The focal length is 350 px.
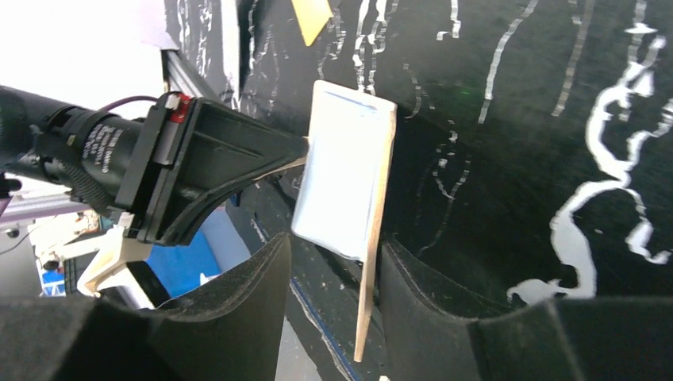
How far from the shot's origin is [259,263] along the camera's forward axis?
0.105 m

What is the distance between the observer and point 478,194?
6.06 inches

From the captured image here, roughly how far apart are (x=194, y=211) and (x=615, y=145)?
219mm

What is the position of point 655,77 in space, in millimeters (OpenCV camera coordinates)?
(92, -34, 99)

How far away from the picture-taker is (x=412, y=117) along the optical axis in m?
0.178

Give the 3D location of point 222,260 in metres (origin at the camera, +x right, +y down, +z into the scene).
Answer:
(-0.193, 0.112, 0.579)

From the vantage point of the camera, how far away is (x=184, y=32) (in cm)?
53.0

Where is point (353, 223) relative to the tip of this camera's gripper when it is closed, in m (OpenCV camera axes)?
(0.012, 0.000, 0.072)

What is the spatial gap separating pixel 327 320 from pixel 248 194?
18.6 cm

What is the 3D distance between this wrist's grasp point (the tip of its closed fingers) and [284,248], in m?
0.026

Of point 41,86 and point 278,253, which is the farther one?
point 41,86

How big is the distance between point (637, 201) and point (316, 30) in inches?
8.03

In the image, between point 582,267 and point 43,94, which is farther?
point 43,94

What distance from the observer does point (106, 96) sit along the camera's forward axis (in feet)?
2.133

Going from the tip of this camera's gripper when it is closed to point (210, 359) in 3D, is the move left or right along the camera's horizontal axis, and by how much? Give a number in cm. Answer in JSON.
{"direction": "left", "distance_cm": 2.0}

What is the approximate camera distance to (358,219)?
0.219m

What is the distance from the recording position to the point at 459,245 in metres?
0.167

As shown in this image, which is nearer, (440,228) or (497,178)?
(497,178)

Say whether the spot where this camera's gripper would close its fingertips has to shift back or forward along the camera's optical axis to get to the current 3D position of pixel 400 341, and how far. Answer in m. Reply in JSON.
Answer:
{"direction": "back", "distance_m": 0.052}

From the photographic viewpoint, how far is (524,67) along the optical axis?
12.8 centimetres

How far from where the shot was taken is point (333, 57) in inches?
8.83

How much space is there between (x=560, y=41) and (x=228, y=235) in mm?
484

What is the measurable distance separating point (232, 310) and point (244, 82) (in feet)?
1.093

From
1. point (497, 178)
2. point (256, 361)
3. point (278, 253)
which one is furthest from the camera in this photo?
point (497, 178)

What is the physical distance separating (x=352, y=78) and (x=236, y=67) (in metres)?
0.191

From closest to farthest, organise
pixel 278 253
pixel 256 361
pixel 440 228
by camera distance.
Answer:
pixel 256 361
pixel 278 253
pixel 440 228

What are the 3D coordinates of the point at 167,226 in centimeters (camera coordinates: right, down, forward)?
(-10.9, 2.1, 21.9)
